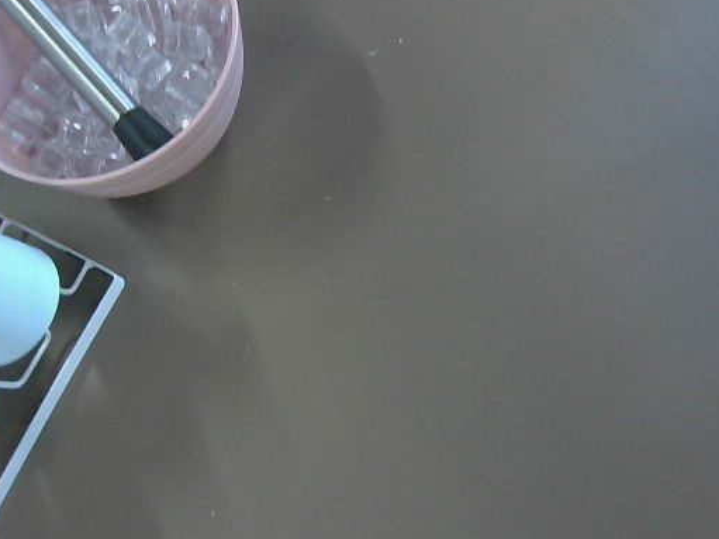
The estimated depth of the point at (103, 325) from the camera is 47cm.
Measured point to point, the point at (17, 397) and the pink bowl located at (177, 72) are 25cm apart.
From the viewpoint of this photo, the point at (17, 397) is 46cm away.
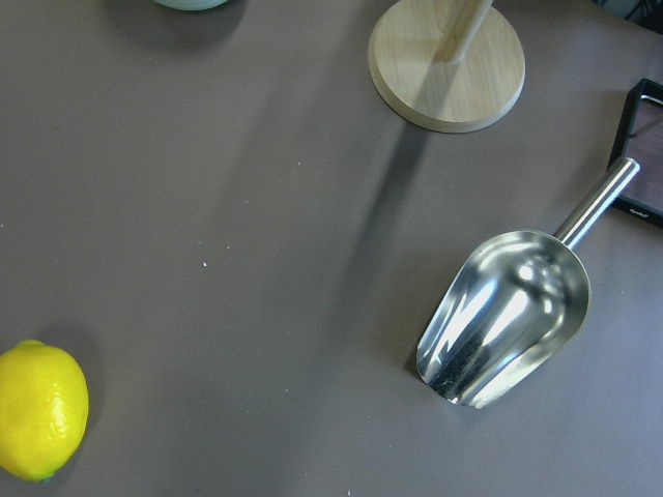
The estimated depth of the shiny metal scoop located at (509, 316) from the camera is 38cm.
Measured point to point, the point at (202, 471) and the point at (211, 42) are 37cm apart.
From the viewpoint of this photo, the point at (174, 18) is 45cm away.
